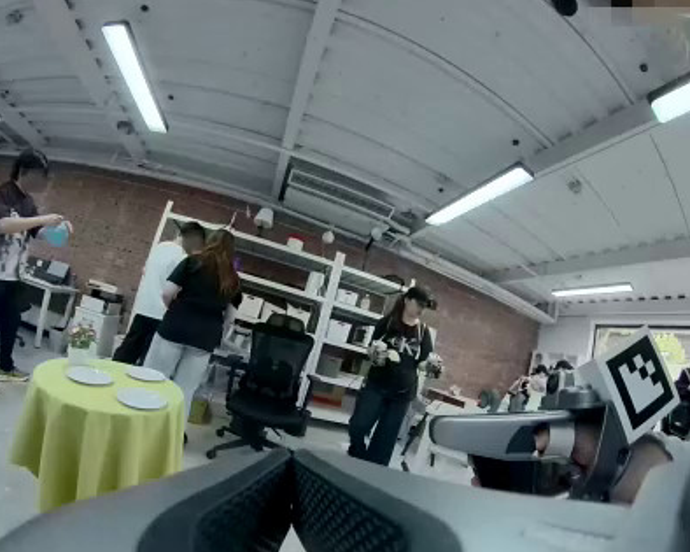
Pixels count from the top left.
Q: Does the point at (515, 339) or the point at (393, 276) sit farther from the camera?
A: Farther: the point at (515, 339)
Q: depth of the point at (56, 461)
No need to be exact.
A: 0.3 m.
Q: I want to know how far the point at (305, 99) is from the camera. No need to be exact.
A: The depth is 1.9 m.
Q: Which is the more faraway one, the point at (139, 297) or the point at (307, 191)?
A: The more distant is the point at (307, 191).
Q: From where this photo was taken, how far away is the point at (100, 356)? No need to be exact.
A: Around 2.0 m.
